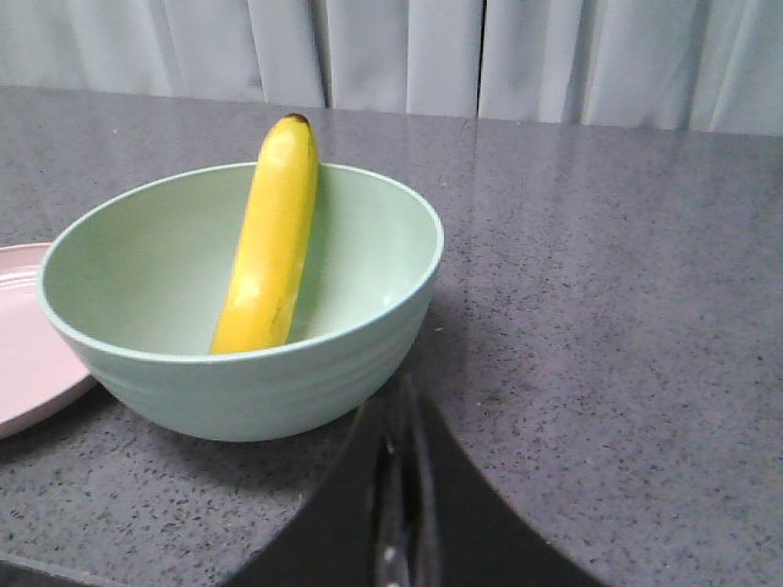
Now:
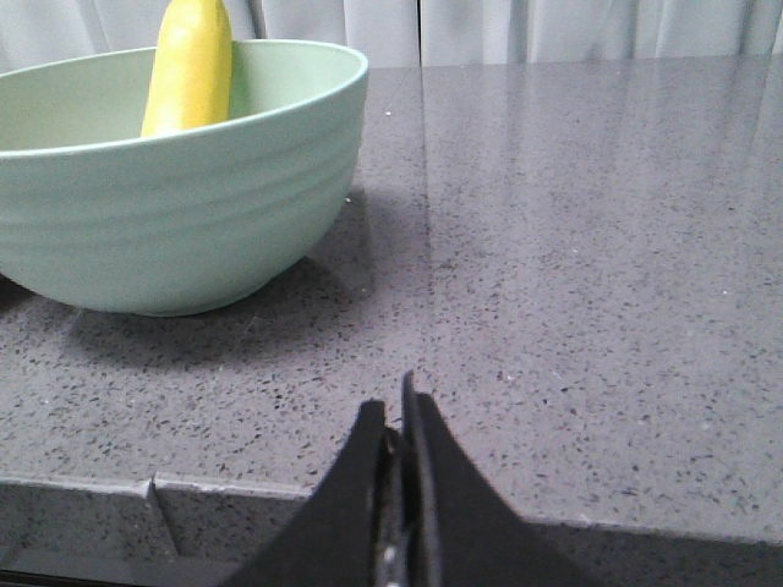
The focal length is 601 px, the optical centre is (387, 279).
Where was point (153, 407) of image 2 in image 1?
[246, 534]
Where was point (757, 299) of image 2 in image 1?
[769, 475]
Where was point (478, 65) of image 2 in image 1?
[534, 123]
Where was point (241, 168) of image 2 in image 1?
[338, 359]
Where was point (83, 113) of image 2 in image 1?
[184, 220]
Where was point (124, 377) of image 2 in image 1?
[220, 496]
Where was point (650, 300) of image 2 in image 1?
[674, 466]
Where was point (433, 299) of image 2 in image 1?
[482, 438]
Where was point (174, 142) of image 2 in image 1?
[291, 353]
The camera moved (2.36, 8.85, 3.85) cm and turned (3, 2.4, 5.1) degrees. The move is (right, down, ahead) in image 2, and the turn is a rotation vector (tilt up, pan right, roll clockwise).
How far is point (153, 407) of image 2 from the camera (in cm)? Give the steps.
In image 1: (246, 534)
Lens distortion: small
With the camera's turn undone = (246, 534) rotated by (-3, -2.4, -5.1) degrees = (241, 588)
Disparity in y = 588 - 407 = 181 px
Pixels from centre = 588 - 279 = 309 px
Depth = (focal length · move down - pixels from centre · move ahead) / disparity = (601 · 8.85 - 309 · 3.85) / 181 = (5318.85 - 1189.65) / 181 = 4129.2 / 181 = 22.8 cm
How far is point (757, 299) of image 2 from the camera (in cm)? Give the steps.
In image 1: (769, 475)
Lens distortion: small
With the camera's turn undone = (769, 475) rotated by (-3, -2.4, -5.1) degrees = (758, 471)
Disparity in y = 471 - 299 = 172 px
Pixels from centre = 471 - 279 = 192 px
Depth = (focal length · move down - pixels from centre · move ahead) / disparity = (601 · 8.85 - 192 · 3.85) / 172 = (5318.85 - 739.2) / 172 = 4579.65 / 172 = 26.6 cm
